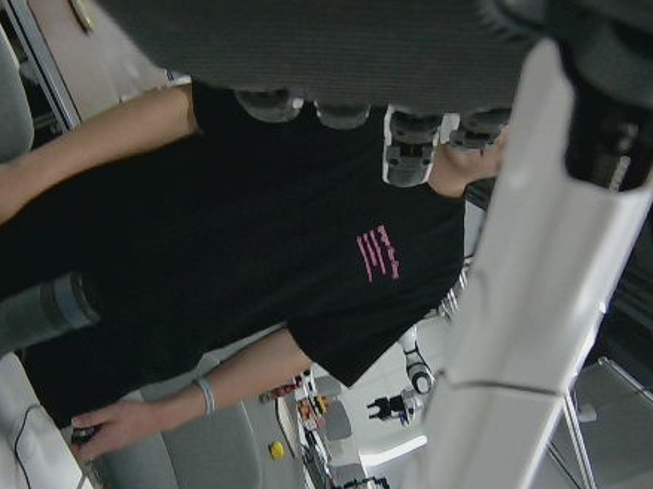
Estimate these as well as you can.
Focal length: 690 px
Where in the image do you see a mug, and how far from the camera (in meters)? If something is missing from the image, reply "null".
null

Calculate the distance from pixel <82, 180> to the person at <238, 247>. (Unit: meters) Digits only. If something is missing from the image, reply "null".
0.256

